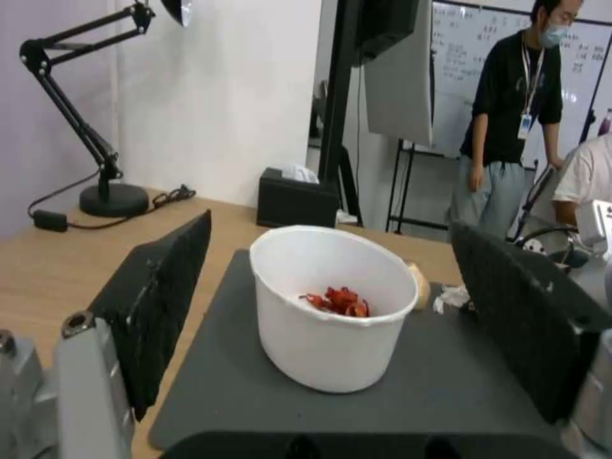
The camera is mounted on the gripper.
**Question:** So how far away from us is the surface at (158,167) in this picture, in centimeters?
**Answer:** 88 cm

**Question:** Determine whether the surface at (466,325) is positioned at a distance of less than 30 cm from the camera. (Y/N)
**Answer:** N

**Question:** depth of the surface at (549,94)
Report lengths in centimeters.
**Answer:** 201 cm

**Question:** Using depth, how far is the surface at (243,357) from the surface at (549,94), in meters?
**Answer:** 2.46 m

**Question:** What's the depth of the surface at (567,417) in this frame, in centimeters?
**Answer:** 9 cm

